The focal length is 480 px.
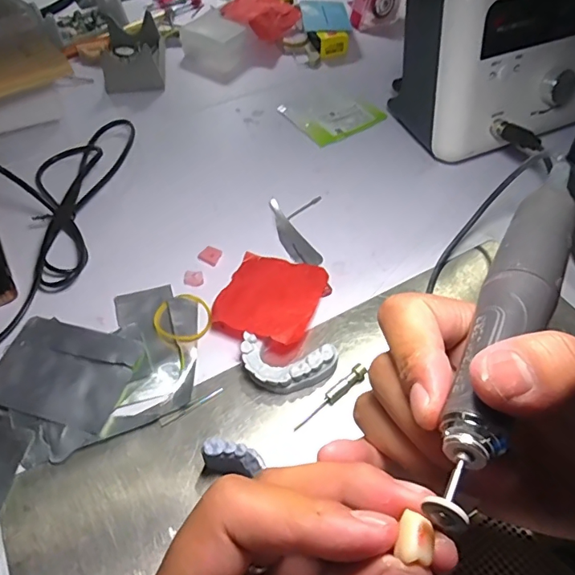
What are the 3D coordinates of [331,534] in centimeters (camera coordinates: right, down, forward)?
(1.2, 6.9, 13.4)

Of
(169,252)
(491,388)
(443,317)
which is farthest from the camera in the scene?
(169,252)

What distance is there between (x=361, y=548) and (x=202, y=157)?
40.4 cm

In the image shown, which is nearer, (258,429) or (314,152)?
(258,429)

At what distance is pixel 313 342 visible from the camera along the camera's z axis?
337mm

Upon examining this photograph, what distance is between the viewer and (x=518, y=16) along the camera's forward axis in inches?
14.89

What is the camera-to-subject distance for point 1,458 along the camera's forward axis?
285mm

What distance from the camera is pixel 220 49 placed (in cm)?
54.9

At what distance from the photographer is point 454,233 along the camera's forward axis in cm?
39.7

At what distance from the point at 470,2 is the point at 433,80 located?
6.4 centimetres

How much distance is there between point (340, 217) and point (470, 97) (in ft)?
0.488

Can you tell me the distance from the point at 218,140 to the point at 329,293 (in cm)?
22.1

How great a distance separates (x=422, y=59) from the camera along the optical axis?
41.6cm

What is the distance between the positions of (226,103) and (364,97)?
0.499 ft

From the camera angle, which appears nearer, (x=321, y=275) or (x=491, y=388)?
(x=491, y=388)

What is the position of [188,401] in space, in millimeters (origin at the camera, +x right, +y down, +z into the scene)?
(-64, 74, 309)

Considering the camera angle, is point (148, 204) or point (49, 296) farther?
point (148, 204)

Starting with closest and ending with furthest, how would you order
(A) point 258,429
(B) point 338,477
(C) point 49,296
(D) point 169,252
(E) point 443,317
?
1. (B) point 338,477
2. (E) point 443,317
3. (A) point 258,429
4. (C) point 49,296
5. (D) point 169,252

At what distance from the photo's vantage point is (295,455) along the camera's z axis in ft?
0.933

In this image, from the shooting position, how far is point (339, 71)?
0.565 m

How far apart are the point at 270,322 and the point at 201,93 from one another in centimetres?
32.6

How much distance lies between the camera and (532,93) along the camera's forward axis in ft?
1.422

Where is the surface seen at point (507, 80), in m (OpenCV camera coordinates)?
(0.189, -0.178, 0.410)
